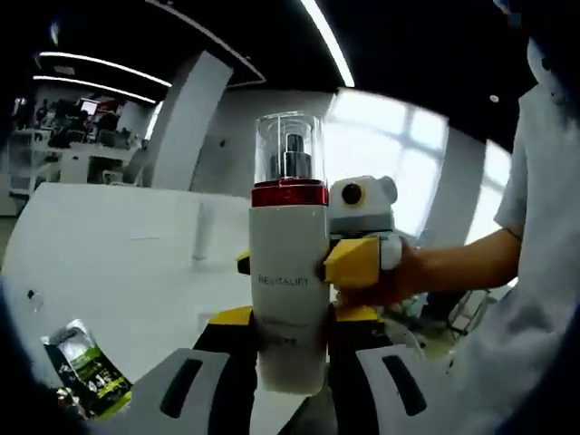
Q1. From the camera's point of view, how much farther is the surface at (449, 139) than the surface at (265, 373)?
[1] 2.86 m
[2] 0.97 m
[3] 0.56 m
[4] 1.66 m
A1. 4

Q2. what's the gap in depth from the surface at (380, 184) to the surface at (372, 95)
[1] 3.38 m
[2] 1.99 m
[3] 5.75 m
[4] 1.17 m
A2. 2

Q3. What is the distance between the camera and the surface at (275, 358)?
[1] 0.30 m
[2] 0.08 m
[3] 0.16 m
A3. 2

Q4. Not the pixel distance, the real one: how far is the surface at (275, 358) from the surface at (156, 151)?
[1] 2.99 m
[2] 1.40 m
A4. 1

